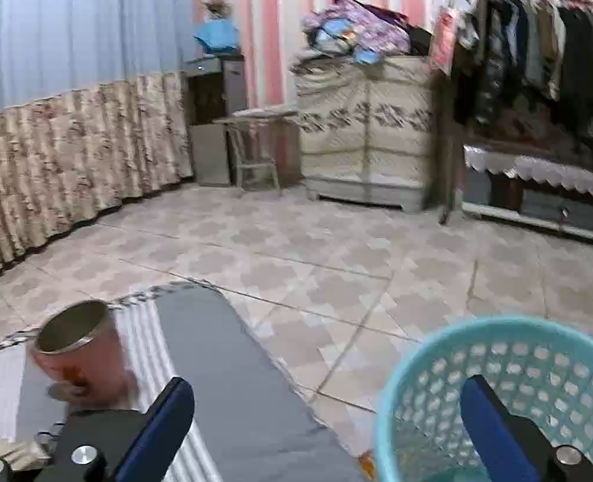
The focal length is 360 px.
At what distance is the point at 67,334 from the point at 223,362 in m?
0.143

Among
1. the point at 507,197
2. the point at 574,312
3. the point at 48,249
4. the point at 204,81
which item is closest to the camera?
the point at 574,312

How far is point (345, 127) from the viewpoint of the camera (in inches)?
75.85

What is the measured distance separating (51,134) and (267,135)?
1.512 meters

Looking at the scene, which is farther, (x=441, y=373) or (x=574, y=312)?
(x=574, y=312)

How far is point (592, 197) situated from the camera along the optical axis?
1429 millimetres

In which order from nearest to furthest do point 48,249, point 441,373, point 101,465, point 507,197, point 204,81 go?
point 101,465
point 441,373
point 507,197
point 48,249
point 204,81

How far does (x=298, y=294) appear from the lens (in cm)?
128.1

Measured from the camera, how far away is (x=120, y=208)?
253.3cm

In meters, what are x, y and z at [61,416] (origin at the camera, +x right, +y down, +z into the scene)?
(-0.208, 0.142, 0.238)

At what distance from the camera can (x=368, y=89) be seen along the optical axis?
1.782m

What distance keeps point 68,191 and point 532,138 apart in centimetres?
294.5

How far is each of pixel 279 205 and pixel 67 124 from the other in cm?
156.5

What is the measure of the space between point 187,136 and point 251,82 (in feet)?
2.183

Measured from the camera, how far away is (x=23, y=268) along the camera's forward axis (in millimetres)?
1768

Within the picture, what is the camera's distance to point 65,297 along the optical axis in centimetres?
139.6

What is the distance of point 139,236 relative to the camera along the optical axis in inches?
76.80

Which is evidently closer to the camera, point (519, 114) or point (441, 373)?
point (441, 373)

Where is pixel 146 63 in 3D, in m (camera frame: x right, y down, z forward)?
(-1.150, -1.373, 2.372)

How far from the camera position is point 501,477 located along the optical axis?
66 mm

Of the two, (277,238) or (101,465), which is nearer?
(101,465)

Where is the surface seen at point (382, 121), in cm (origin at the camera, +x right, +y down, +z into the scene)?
(44.0, -64.0, 181.9)

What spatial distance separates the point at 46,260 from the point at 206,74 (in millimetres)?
1710
